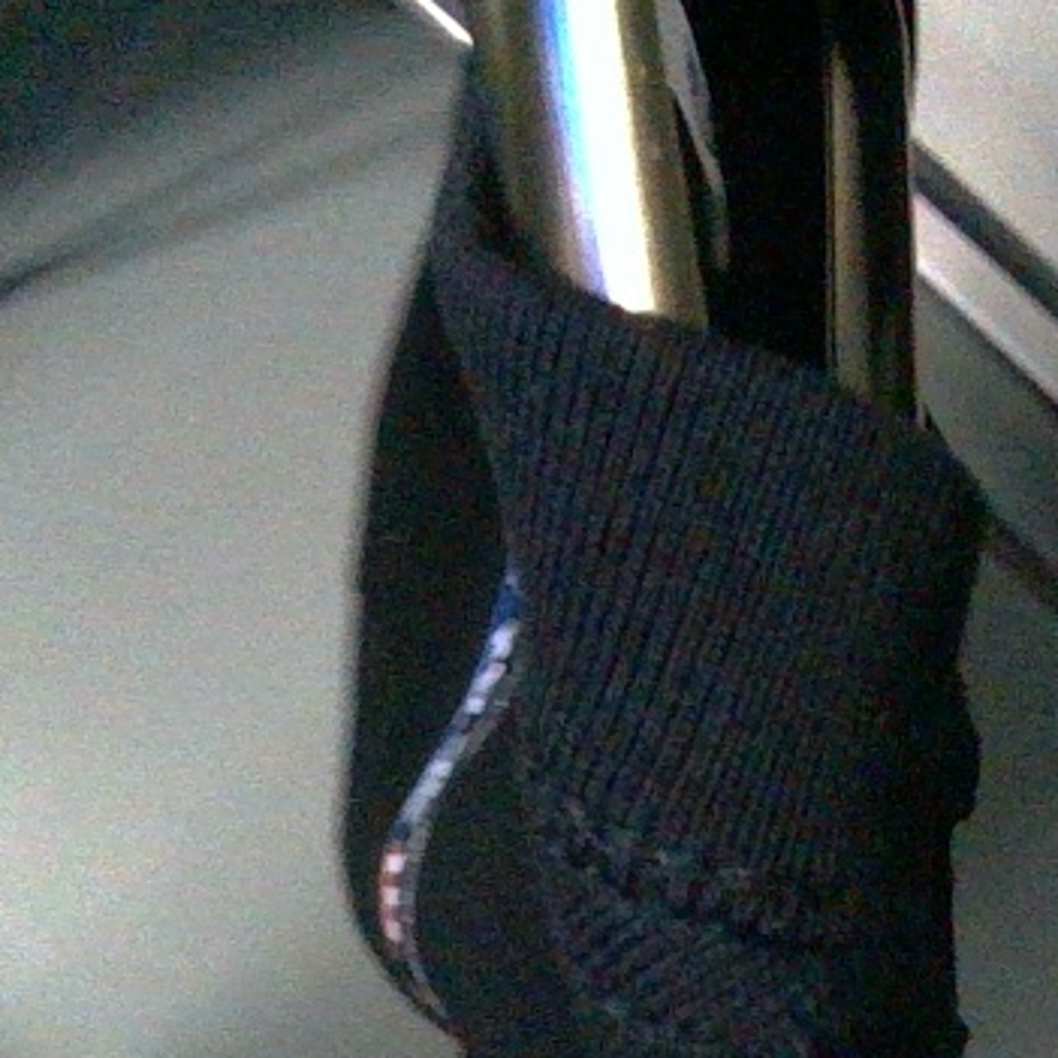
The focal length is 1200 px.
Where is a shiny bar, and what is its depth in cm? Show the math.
Location: (568, 100)
Endpoints: (495, 135), (671, 106)
Size in pixels = √((671 − 495)² + (135 − 106)²) = 178 px
True size ≈ 1.1 cm
Distance = focal length × true size / size in pixels = 1200 × 1.1 / 178 = 7.4 cm
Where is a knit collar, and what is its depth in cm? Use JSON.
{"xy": [733, 613], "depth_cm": 6.2}
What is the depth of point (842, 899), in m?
0.064
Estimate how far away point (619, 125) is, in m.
0.074
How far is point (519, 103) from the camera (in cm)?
7.7
